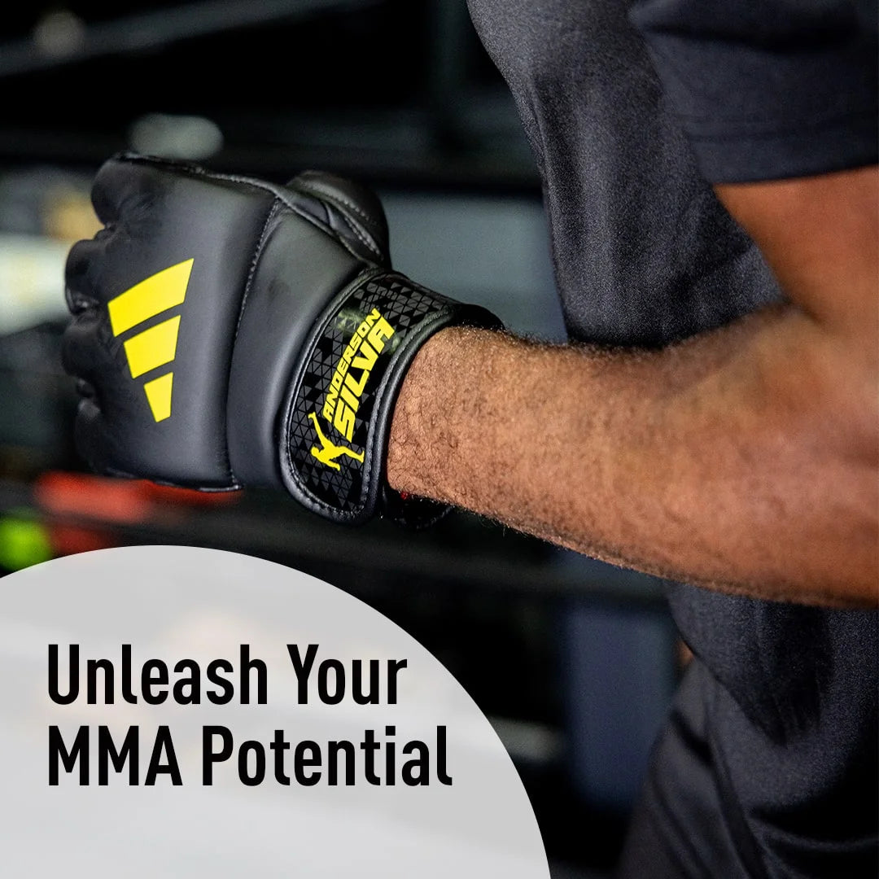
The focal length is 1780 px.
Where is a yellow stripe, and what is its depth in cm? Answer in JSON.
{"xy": [150, 297], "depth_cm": 70.3}
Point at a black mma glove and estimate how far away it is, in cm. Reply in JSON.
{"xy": [246, 334], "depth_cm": 68.9}
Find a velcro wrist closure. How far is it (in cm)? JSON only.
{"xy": [360, 395], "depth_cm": 65.8}
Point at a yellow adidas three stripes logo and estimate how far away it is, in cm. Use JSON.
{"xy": [156, 335], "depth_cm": 70.4}
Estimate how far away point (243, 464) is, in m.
0.702
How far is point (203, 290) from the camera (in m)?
0.691
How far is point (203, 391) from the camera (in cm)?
69.8
